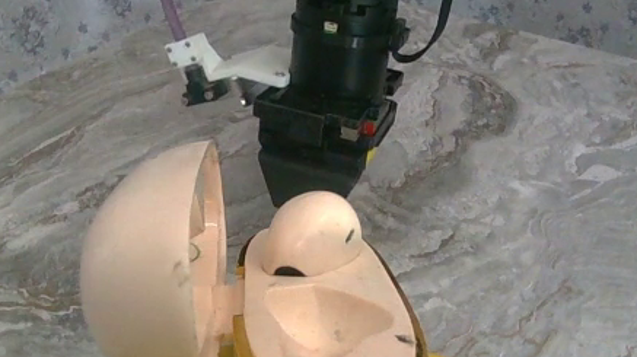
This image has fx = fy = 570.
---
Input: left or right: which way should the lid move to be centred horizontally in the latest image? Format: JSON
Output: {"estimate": "right"}
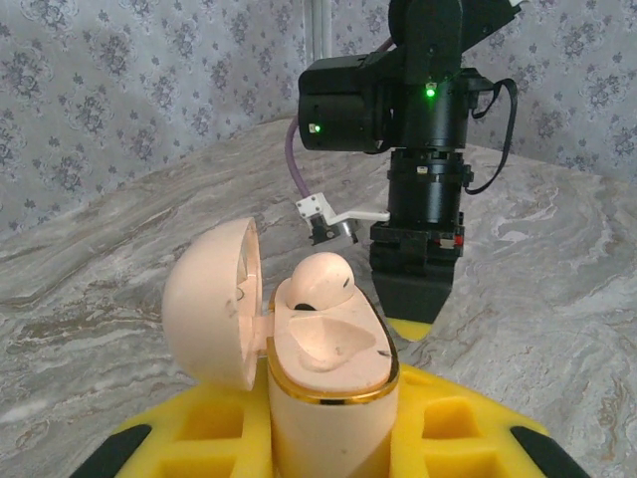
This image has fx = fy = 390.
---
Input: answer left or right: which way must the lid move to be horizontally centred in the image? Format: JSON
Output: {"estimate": "right"}
